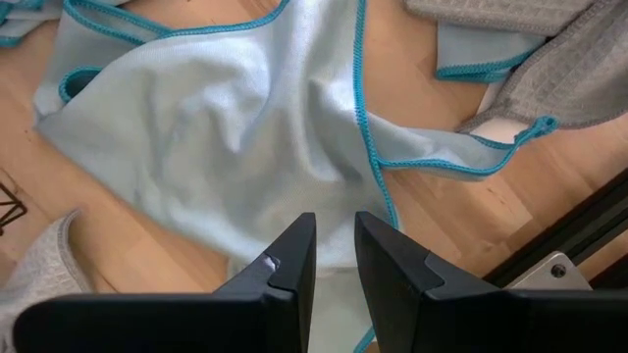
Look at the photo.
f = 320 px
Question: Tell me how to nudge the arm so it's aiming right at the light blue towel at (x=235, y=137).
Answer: Left by 0.057 m, then up by 0.010 m

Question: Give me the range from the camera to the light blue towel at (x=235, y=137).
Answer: 0.191 m

